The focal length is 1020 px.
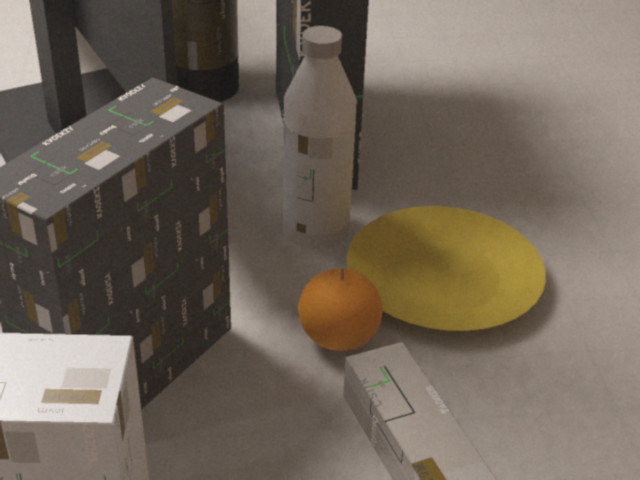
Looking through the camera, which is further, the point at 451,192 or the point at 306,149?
the point at 451,192

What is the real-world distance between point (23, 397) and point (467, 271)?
0.438 metres

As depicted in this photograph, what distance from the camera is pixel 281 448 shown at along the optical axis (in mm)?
698

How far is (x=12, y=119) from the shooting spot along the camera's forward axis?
3.320 feet

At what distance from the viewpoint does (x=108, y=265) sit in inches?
24.71

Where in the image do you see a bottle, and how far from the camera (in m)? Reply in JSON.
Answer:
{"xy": [318, 145], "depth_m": 0.812}

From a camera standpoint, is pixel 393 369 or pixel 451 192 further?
pixel 451 192

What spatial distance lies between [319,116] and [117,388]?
1.129 ft

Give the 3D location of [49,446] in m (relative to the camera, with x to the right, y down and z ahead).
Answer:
(-0.134, 0.103, 0.508)

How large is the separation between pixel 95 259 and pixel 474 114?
1.827ft

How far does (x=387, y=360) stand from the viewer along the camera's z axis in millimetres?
713

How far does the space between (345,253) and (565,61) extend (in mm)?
446

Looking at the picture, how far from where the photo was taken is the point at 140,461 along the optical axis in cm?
58.5

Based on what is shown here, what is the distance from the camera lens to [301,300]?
2.497ft

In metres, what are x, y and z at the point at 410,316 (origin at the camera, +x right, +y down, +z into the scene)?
(0.070, 0.059, 0.788)

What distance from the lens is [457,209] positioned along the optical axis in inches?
35.44

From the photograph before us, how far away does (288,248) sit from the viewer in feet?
2.871

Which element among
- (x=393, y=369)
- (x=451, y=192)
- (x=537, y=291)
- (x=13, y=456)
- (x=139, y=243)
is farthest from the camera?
(x=451, y=192)
